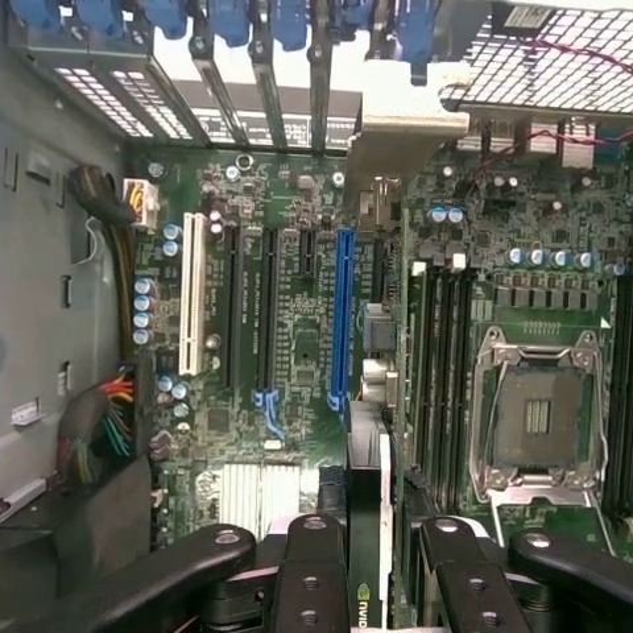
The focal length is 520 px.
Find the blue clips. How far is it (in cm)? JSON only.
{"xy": [289, 20], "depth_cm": 16.7}
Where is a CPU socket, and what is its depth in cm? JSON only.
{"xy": [536, 417], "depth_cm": 30.0}
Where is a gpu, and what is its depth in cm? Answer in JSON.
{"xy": [369, 528], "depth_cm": 12.8}
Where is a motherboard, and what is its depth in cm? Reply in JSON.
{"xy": [294, 356], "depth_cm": 29.2}
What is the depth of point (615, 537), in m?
0.305
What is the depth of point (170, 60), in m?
0.183
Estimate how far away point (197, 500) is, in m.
0.291
